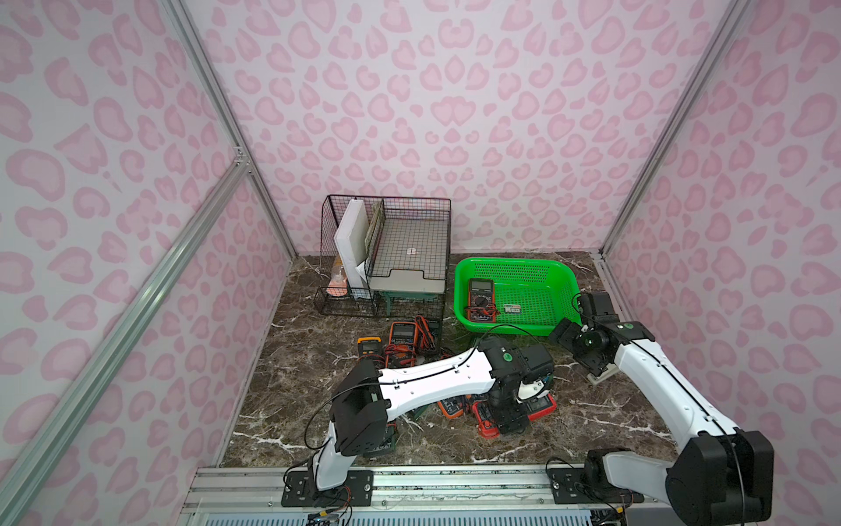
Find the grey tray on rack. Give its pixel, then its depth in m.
(404, 250), 1.081 m
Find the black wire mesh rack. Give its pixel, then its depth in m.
(381, 256), 1.064 m
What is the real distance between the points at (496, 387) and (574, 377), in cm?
49.5
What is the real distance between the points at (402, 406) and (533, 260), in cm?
90.4
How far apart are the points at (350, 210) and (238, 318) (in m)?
0.456
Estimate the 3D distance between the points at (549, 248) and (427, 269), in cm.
60.4
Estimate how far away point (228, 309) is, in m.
0.910
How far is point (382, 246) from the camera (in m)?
1.096
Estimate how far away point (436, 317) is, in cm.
104.8
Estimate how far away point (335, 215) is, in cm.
112.4
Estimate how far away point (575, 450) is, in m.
0.802
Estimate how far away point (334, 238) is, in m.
0.900
